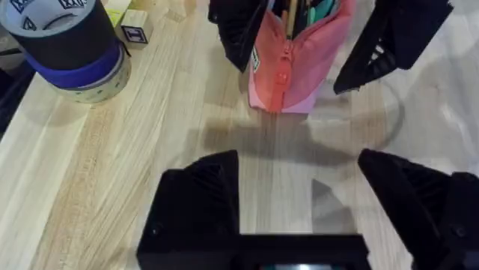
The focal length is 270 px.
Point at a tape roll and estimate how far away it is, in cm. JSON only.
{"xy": [102, 90], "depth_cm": 32.6}
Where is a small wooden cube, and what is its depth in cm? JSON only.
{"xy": [137, 25], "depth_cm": 35.5}
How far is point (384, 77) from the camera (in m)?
0.367
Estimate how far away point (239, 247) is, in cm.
9.3
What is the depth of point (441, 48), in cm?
39.1
